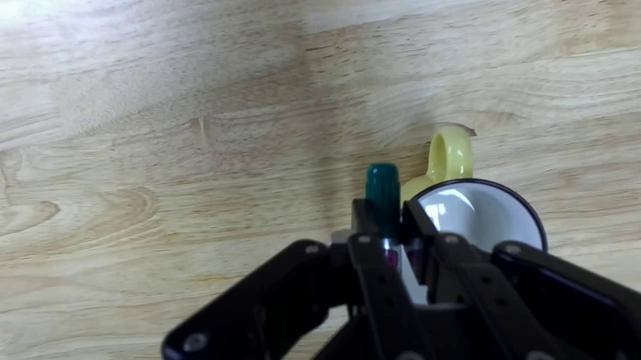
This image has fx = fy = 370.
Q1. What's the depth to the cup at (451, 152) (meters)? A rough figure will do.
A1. 0.23 meters.

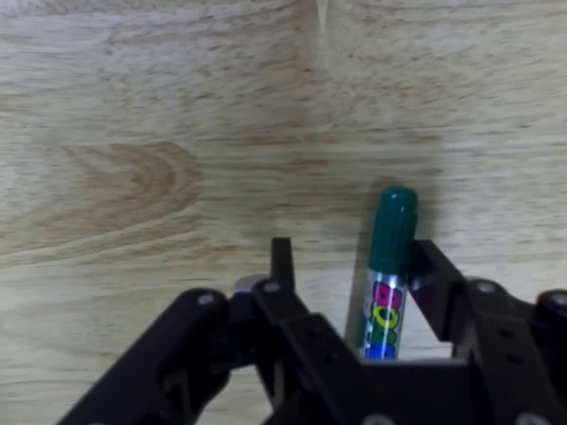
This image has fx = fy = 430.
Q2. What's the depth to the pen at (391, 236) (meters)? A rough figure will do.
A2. 0.17 meters.

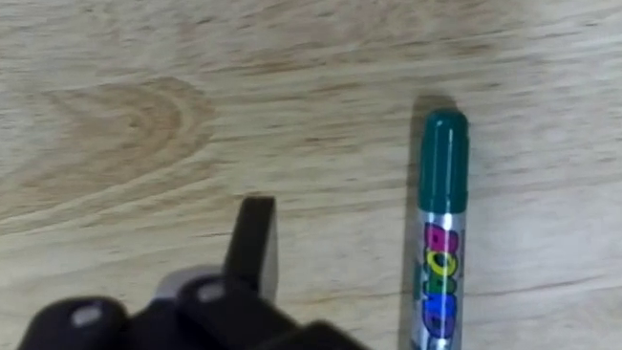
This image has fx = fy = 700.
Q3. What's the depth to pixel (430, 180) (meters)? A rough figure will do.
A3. 0.24 meters.

